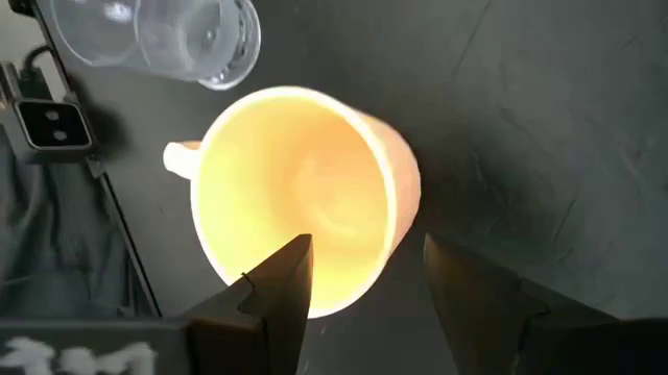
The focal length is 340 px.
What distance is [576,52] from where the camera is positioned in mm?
163

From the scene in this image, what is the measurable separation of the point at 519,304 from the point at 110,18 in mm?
240

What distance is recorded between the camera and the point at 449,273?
86mm

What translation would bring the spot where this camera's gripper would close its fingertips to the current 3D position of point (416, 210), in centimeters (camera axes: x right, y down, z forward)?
(3.7, -0.6, 8.6)

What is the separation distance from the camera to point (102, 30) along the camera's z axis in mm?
184

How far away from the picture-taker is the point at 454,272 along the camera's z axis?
8.3 cm

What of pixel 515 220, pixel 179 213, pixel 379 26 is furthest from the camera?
pixel 179 213

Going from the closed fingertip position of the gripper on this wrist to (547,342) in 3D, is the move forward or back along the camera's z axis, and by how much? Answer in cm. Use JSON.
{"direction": "back", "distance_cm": 5.7}

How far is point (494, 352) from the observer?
0.067m

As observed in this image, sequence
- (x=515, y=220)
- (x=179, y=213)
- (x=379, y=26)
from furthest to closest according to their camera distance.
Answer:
1. (x=179, y=213)
2. (x=379, y=26)
3. (x=515, y=220)

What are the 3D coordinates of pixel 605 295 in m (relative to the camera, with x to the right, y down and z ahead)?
(0.131, 0.051, 0.161)

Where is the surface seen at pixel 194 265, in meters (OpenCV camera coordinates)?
(-0.112, 0.061, 0.269)

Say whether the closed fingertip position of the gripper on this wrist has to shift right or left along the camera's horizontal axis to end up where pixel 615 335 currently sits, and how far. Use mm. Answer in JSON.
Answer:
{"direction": "right", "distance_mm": 24}

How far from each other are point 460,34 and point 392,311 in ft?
0.539

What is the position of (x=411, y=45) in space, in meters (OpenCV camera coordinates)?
(0.044, -0.083, 0.195)

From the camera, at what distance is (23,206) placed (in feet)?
1.570

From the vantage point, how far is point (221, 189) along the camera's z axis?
0.529 ft

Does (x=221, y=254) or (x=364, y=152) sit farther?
(x=364, y=152)

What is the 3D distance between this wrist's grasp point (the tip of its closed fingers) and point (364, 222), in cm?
9.3

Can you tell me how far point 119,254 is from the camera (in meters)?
0.512

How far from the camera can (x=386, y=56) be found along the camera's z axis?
0.201m

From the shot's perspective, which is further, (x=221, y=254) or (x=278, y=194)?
(x=278, y=194)

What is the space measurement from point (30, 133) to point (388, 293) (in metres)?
0.291

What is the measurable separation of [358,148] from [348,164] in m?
0.011

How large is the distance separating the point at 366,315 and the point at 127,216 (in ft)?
0.742

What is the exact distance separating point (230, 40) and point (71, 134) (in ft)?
0.564

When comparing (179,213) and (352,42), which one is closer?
(352,42)
